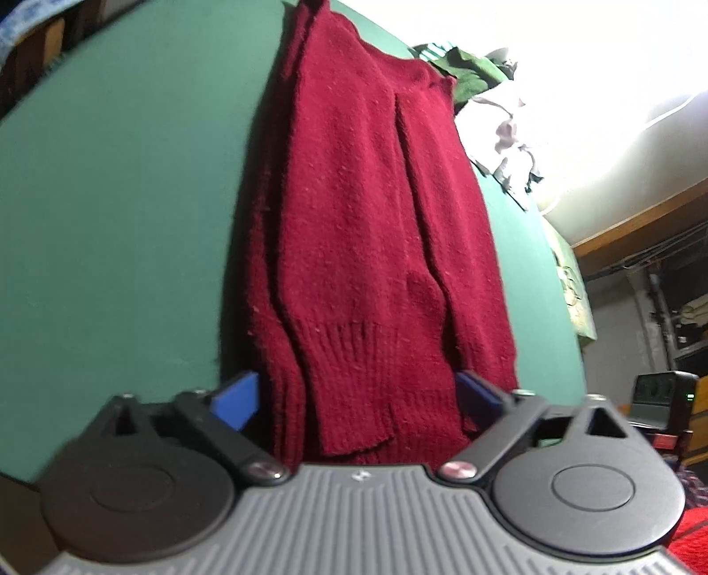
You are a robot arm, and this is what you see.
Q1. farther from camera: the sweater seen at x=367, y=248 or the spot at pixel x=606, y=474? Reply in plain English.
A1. It would be the sweater seen at x=367, y=248.

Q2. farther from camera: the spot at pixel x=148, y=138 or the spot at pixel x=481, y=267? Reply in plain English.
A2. It would be the spot at pixel x=481, y=267.

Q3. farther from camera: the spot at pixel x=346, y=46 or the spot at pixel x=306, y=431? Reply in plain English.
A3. It would be the spot at pixel x=346, y=46.

